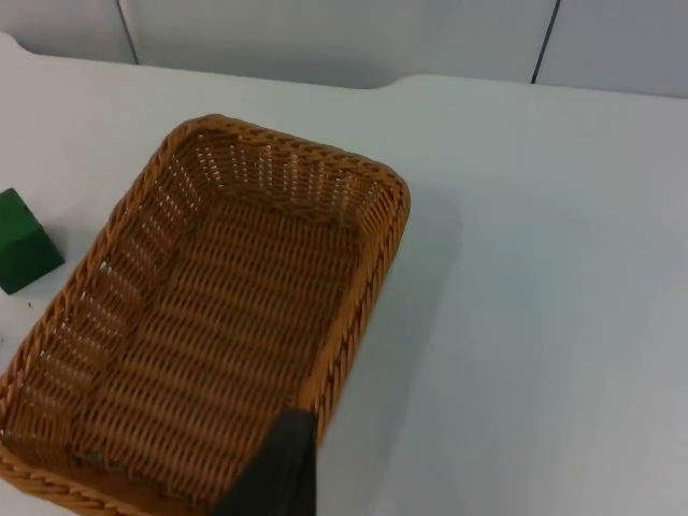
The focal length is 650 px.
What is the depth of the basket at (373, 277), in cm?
43.0
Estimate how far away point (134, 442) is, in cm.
43.5
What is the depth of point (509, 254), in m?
0.526
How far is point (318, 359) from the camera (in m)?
0.449
